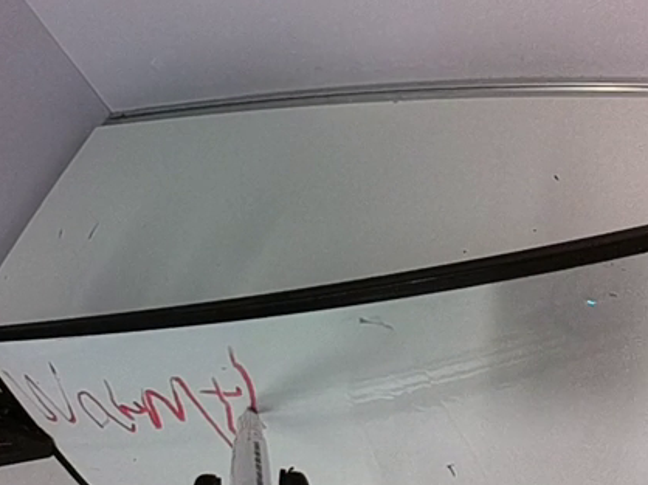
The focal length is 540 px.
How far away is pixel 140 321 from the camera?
0.541 ft

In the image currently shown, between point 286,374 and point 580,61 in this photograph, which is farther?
point 580,61

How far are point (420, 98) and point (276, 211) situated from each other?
0.611 ft

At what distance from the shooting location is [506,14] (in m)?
0.45

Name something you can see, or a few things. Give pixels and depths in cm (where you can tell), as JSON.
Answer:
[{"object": "white marker", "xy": [250, 471]}, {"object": "scrawl", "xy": [141, 406], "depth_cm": 19.0}]

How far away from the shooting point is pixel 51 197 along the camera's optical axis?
0.67 metres

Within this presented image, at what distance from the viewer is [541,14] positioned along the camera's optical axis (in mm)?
435

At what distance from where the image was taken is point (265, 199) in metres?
0.51

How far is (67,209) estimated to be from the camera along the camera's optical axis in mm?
635

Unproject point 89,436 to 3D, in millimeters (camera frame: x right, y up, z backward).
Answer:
(-103, -88, -213)

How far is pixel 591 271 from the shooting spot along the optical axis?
12.4 centimetres

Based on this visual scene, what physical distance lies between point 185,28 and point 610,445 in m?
0.60

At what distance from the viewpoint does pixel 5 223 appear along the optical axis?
2.107 ft

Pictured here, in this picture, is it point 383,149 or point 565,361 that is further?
point 383,149

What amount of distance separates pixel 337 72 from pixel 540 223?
30.2 cm

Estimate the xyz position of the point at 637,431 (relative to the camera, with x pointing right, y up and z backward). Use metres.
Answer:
(0.107, -0.063, -0.153)
